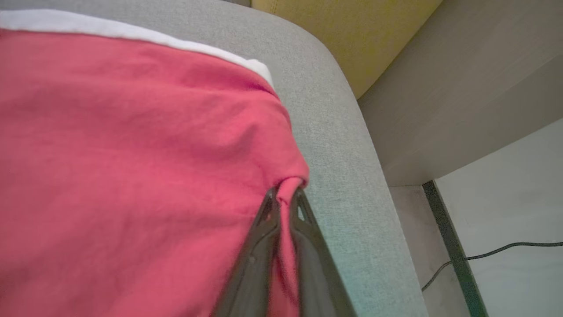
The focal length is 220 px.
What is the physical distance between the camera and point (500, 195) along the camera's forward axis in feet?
1.666

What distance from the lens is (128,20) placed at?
188mm

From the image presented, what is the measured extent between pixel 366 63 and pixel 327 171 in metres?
0.365

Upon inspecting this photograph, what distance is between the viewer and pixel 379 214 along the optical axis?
184 mm

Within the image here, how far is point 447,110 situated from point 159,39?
46.0 centimetres

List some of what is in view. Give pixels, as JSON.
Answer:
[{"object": "thin black cable", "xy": [484, 255]}]

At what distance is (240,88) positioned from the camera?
169 mm

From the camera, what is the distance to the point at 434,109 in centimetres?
41.3

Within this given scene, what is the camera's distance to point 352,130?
0.729 ft

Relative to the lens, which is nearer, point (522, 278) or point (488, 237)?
point (522, 278)

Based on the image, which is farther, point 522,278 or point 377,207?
point 522,278

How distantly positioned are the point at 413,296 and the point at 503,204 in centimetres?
55.5

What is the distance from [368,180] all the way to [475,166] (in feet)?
1.829

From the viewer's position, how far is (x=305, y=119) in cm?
19.9

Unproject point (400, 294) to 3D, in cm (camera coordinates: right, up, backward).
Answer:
(8.7, -8.7, -15.7)

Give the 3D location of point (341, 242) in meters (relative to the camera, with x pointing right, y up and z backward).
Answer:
(0.043, -0.048, -0.155)

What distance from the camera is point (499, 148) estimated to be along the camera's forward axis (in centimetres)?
47.6
